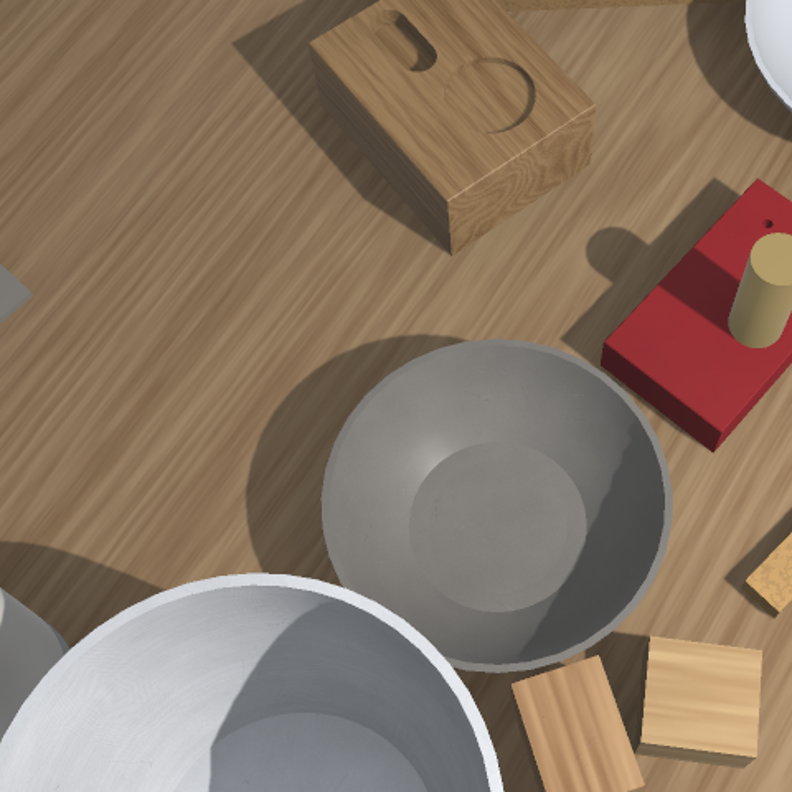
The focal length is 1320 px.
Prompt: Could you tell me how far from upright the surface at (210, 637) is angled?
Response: 6 deg

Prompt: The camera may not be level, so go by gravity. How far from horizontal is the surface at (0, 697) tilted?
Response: 90 deg

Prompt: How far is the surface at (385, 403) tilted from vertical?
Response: 26 deg

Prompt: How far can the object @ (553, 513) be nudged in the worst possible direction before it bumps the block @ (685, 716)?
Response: 1.3cm

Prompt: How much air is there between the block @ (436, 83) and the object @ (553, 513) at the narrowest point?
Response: 6.3cm

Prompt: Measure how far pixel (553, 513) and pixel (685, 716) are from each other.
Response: 10.3cm

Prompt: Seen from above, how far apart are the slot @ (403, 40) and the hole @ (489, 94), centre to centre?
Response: 4.9cm

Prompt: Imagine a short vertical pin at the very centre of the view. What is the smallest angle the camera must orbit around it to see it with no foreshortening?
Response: 66 deg

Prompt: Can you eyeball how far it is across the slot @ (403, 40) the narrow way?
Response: 1.7cm

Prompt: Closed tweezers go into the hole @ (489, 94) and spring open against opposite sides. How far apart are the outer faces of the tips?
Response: 4.1cm

